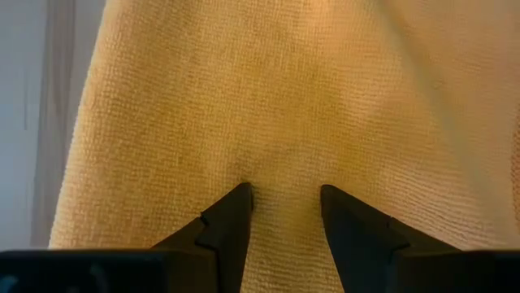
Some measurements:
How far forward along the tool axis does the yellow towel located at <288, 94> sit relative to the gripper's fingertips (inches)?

0.6

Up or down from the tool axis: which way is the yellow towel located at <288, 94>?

up

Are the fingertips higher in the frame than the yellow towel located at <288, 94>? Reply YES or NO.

NO

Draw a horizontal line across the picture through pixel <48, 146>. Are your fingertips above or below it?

below

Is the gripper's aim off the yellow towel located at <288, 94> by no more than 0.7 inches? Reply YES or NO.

NO

